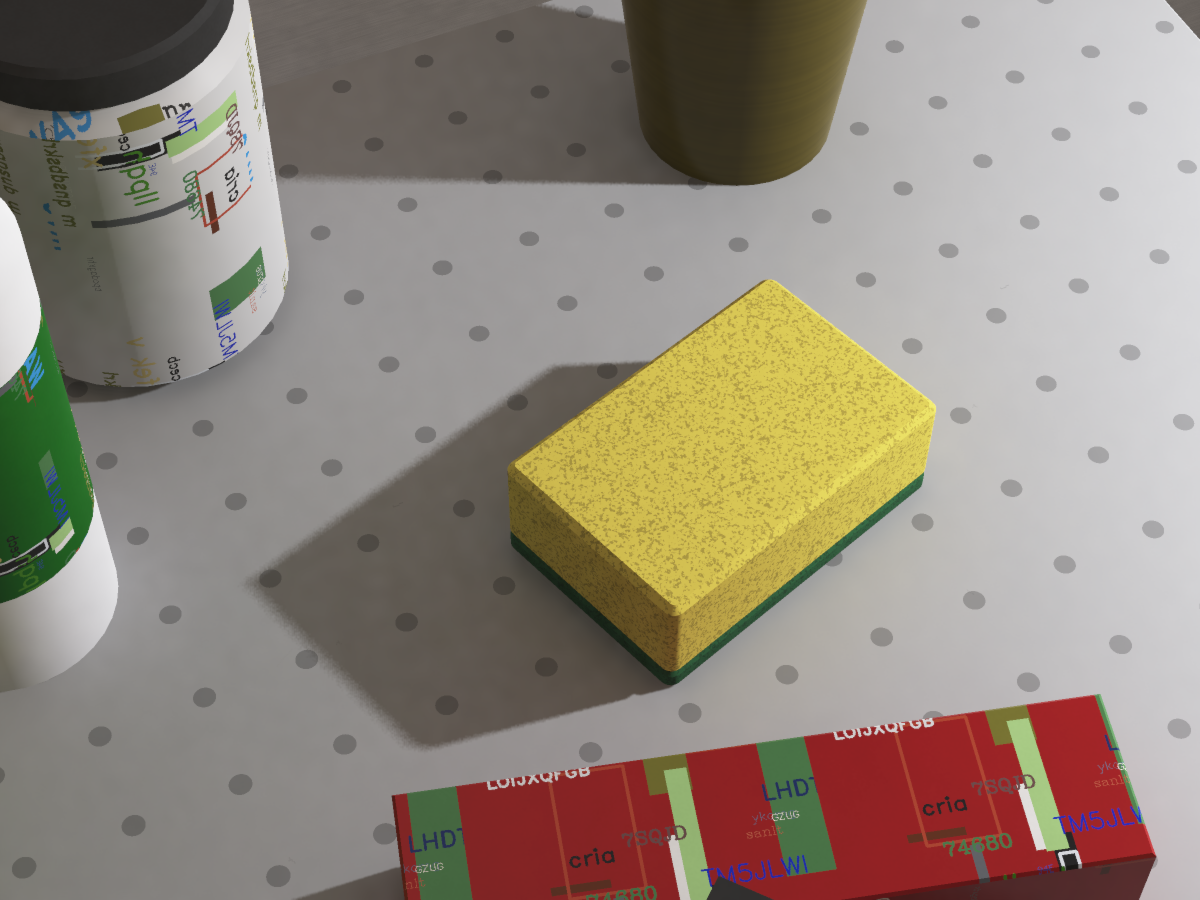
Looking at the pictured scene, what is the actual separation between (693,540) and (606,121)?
0.196m

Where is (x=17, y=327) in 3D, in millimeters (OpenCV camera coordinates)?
(-134, -28, 542)

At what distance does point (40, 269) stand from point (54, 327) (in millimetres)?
25

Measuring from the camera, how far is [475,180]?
0.745 m

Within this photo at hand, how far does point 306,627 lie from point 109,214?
12.3cm

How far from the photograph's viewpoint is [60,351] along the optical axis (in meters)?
0.680

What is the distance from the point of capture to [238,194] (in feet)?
2.140

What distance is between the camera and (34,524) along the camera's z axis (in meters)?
0.585

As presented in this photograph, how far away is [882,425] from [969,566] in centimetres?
5.0

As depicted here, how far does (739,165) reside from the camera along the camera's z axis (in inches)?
28.93

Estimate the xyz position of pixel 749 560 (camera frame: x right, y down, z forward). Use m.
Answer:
(0.039, 0.029, 0.615)

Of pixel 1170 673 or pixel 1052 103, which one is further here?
pixel 1052 103

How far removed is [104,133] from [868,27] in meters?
0.289

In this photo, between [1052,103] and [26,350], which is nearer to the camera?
[26,350]

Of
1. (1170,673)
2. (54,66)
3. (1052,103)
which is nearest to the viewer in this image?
(54,66)

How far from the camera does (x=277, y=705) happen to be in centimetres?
62.8

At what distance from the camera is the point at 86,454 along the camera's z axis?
679 mm

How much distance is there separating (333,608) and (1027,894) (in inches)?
8.00

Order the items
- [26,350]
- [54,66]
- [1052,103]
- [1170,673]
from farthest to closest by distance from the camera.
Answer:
[1052,103] → [1170,673] → [54,66] → [26,350]

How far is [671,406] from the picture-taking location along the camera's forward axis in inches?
25.32

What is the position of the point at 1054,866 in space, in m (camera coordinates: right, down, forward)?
(0.108, 0.099, 0.558)

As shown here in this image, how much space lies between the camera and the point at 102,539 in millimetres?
629
